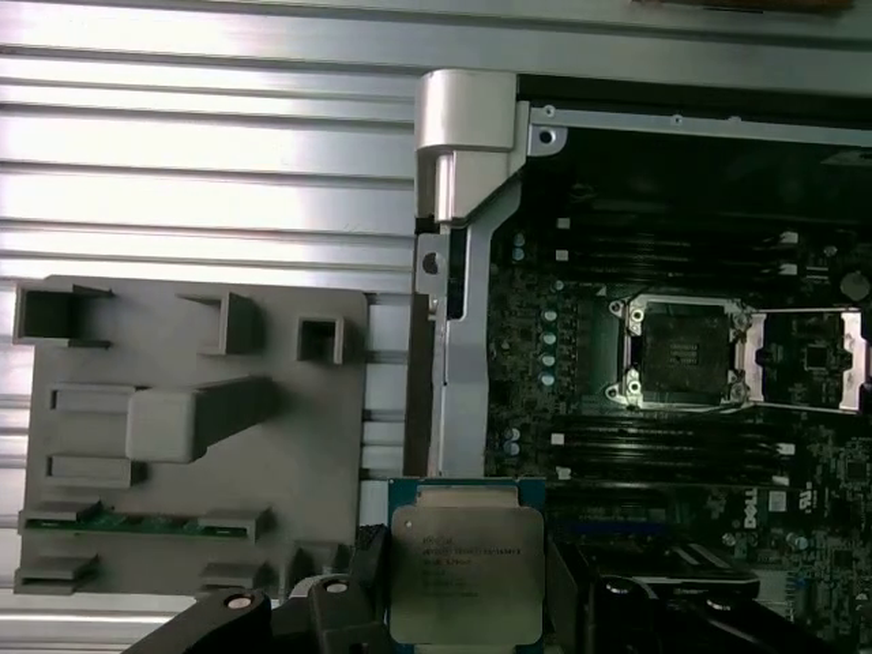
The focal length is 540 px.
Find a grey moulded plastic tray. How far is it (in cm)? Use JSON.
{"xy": [198, 408], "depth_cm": 22.6}
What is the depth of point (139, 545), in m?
0.353
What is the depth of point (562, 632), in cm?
12.5
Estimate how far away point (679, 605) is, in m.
0.108
